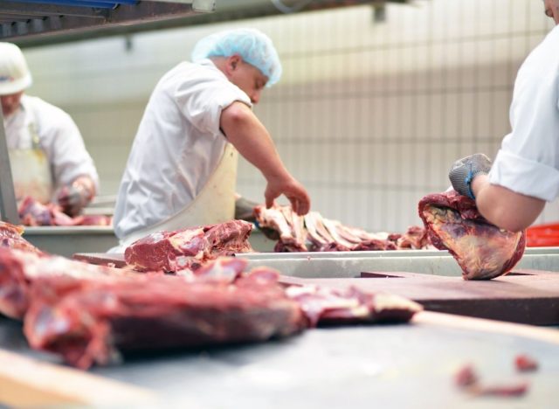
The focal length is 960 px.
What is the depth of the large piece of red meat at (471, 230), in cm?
301.0
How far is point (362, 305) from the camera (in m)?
2.037
